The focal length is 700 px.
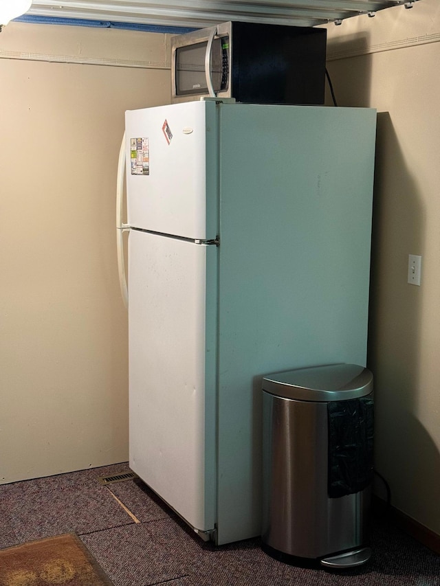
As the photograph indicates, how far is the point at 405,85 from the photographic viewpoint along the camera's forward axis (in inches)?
109

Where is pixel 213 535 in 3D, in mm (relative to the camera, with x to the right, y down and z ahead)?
(-26, 974, 2822)

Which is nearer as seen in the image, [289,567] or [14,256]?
[289,567]

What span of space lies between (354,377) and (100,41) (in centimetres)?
193

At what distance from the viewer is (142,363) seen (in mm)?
3178

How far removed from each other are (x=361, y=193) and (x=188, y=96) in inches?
32.5

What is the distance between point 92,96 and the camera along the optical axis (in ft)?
10.8

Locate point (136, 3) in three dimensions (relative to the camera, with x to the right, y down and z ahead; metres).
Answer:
(-0.33, -1.15, 2.78)

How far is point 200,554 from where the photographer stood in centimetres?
276

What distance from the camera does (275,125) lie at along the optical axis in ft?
8.66

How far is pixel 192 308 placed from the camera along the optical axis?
269 cm

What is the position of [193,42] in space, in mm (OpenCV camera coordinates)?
(-107, -1013, 2848)

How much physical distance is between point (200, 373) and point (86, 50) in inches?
64.0

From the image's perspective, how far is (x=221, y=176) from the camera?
2.59 m

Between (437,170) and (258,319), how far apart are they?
888mm

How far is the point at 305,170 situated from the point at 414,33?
0.66 metres

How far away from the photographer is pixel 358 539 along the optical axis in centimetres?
271

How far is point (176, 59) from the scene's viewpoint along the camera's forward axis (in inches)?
117

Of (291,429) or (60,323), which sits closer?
(291,429)

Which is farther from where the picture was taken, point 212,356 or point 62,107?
point 62,107

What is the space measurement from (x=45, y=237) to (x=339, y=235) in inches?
54.5
